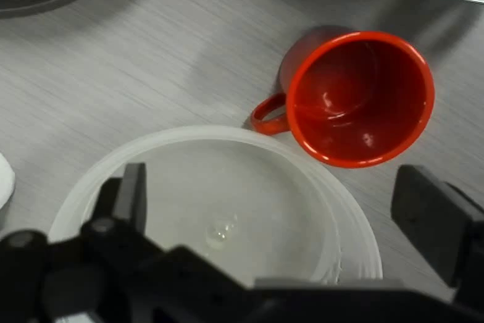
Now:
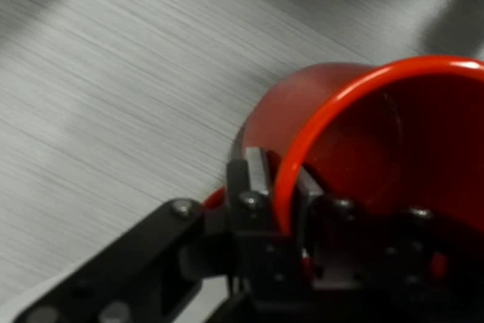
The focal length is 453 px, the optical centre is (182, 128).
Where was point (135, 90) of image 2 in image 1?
[191, 48]
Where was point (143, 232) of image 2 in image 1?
on the gripper
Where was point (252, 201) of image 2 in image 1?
on the gripper
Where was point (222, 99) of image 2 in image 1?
[245, 56]
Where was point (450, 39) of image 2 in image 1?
[393, 24]
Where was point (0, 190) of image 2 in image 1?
[107, 106]
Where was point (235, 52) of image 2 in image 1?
[254, 27]
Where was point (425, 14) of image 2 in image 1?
[379, 7]
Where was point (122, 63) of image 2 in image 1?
[184, 32]
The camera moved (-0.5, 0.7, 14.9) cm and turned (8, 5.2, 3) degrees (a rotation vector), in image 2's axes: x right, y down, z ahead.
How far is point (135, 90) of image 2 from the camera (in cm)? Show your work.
Same point in image 1: (191, 48)
Lens distortion: small
Corrected for the turn = (191, 48) rotated by (-8, -5.2, -3) degrees = (147, 113)
Disparity in y = 113 - 90 = 23 px
Pixels from centre = 113 - 128 = -15 px
Depth = (focal length · move down - pixels from centre · move ahead) / disparity = (453 · 0.7 - (-15) · 14.9) / 23 = (317.1 - (-223.5)) / 23 = 540.6 / 23 = 23.5 cm
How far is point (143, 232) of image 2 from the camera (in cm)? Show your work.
Same point in image 1: it moves with the camera, so can't triangulate
Estimated depth ≈ 11.1 cm
